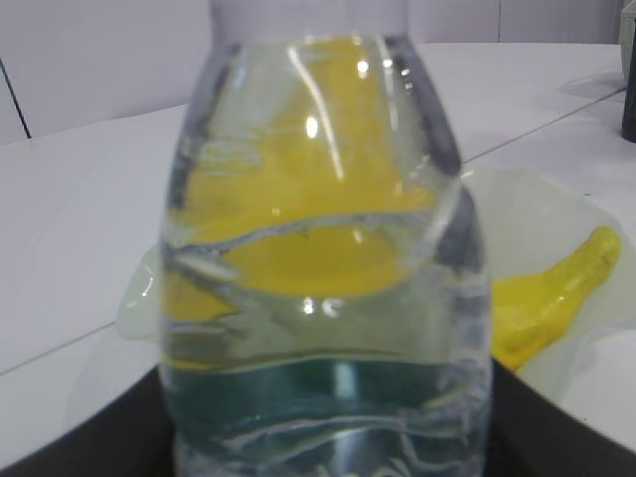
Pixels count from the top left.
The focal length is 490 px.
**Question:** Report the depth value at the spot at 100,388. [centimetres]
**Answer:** Maybe 20.6 cm.

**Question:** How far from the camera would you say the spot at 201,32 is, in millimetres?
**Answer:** Approximately 892 mm.

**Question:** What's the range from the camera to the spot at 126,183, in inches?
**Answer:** 16.2 in.

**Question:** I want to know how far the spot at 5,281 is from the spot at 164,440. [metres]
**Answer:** I get 0.272 m.

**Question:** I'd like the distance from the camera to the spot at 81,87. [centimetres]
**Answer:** Roughly 80.3 cm from the viewpoint.

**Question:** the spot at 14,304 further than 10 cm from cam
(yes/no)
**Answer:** yes

